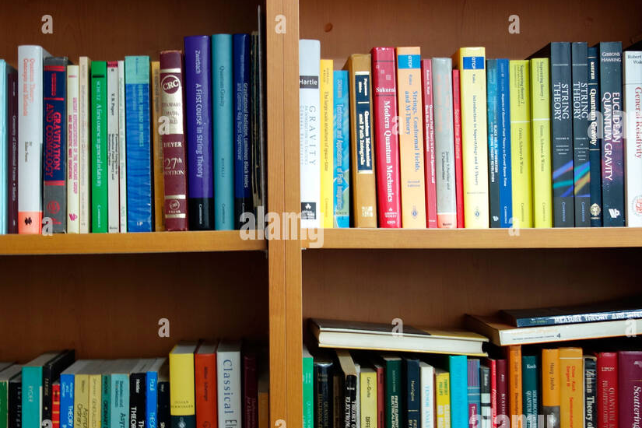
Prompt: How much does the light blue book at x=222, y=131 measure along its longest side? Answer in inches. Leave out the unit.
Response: 9.2

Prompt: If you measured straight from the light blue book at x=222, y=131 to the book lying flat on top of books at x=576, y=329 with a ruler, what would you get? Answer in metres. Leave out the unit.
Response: 0.523

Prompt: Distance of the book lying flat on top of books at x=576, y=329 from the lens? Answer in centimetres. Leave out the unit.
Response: 109.5

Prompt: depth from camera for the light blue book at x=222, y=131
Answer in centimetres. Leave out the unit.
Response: 101.6

